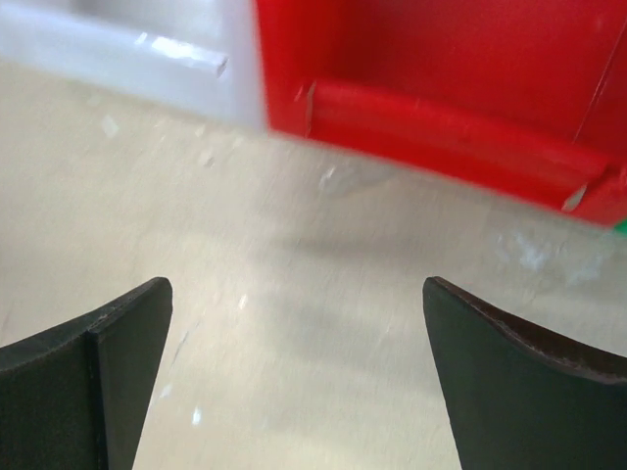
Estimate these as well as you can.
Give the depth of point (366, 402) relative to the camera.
20.4 cm
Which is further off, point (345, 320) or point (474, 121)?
point (345, 320)
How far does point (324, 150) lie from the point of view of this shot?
18.2 cm
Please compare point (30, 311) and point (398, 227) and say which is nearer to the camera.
point (398, 227)
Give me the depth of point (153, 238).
20.6 cm
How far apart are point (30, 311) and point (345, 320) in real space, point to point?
17.7 cm
